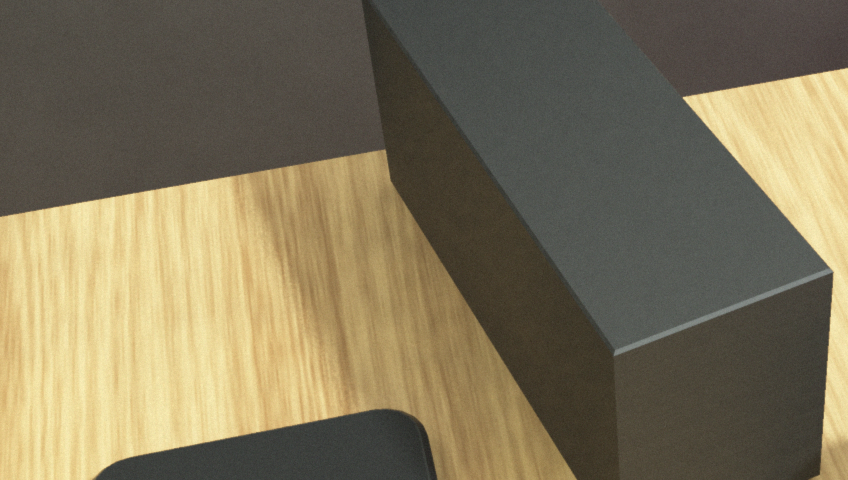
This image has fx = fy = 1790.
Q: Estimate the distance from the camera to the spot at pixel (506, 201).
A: 35.9 centimetres.
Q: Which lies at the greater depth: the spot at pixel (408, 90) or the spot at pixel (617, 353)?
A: The spot at pixel (408, 90).
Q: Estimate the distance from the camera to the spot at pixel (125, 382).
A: 41.8 centimetres.
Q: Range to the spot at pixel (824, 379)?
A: 35.5 centimetres.
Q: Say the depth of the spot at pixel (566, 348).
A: 35.4 centimetres.
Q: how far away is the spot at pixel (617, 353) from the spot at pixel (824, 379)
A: 5.4 centimetres.
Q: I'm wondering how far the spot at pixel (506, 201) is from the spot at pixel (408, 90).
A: 5.8 centimetres.
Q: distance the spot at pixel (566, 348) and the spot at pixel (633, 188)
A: 3.5 centimetres.
